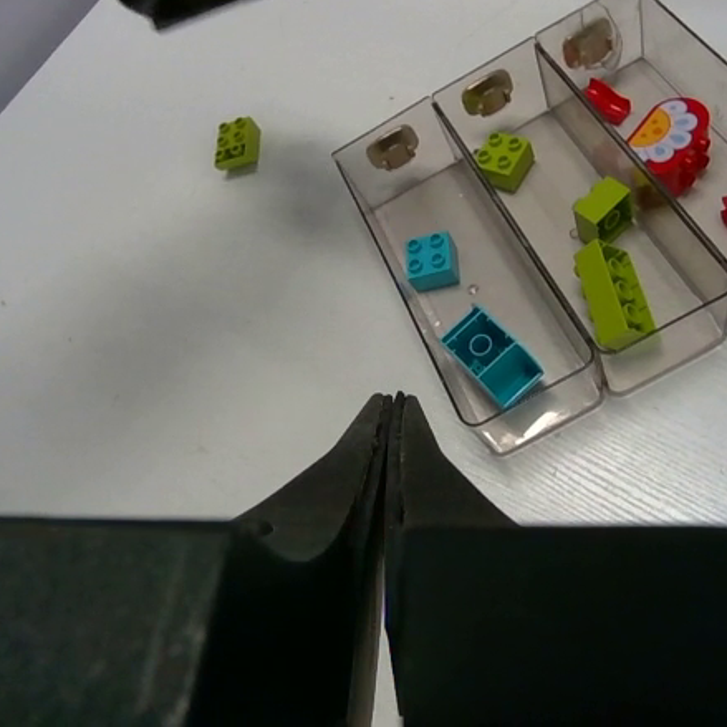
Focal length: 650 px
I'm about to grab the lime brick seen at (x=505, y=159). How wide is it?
0.037m
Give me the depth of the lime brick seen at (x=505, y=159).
0.452m
